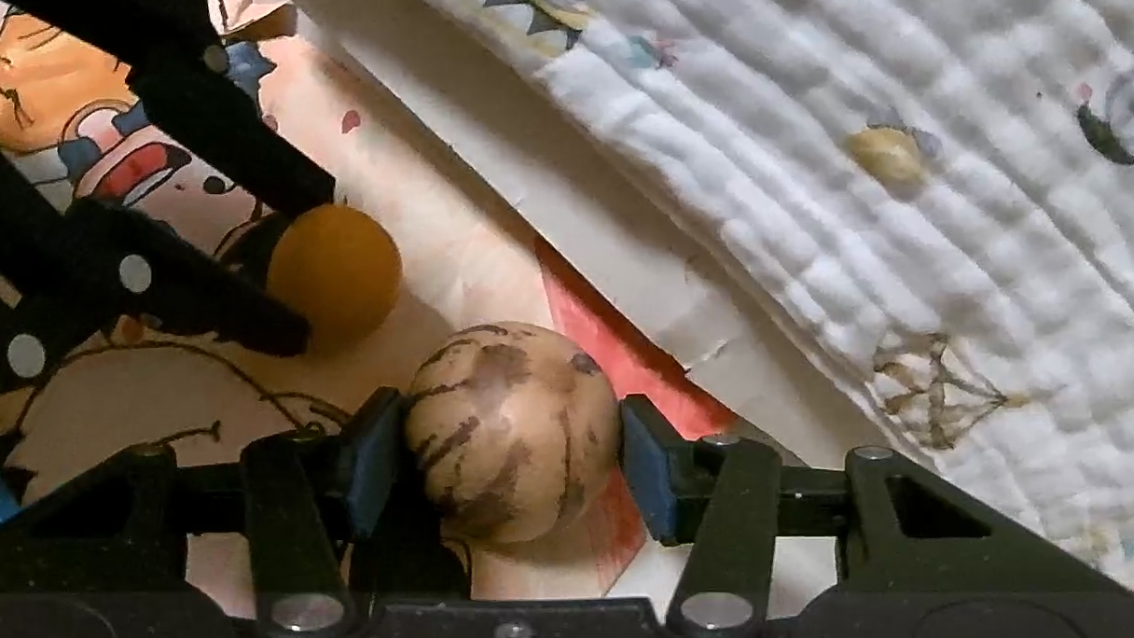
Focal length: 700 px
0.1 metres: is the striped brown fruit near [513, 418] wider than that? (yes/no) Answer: No
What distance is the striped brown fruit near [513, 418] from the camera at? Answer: The camera is 129 millimetres from the striped brown fruit near [513, 418].
